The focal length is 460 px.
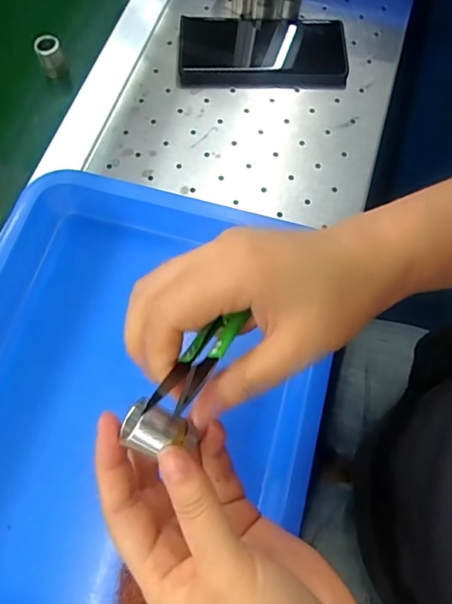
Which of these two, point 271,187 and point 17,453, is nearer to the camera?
point 17,453

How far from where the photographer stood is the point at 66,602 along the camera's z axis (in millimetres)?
287

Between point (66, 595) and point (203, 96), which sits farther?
point (203, 96)

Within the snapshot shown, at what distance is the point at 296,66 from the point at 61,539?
1.446 ft

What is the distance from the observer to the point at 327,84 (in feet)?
1.455

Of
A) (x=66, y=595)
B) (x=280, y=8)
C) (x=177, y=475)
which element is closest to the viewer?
(x=177, y=475)

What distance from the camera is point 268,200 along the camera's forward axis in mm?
400

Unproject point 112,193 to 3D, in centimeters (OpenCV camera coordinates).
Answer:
(-9.0, -8.6, 36.3)

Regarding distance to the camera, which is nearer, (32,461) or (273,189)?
(32,461)

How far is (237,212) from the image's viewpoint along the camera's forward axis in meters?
0.356

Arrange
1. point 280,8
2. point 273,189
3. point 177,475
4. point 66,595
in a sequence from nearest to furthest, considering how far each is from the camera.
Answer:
point 177,475 → point 66,595 → point 273,189 → point 280,8

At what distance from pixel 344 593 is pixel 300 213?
281 mm

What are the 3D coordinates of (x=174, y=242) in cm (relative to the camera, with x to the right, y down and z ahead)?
(-4.3, -4.9, 38.0)

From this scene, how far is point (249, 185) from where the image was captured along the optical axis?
40.6cm

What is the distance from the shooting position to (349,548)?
0.454 metres

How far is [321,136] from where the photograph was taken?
42.5 cm

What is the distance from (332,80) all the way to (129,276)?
0.272 meters

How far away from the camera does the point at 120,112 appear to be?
1.401 ft

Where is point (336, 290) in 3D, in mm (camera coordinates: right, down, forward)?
(48, -5, 200)

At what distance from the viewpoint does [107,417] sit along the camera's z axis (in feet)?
0.688

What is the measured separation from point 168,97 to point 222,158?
86 mm

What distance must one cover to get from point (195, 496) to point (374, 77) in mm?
423

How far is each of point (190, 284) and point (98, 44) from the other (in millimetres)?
403
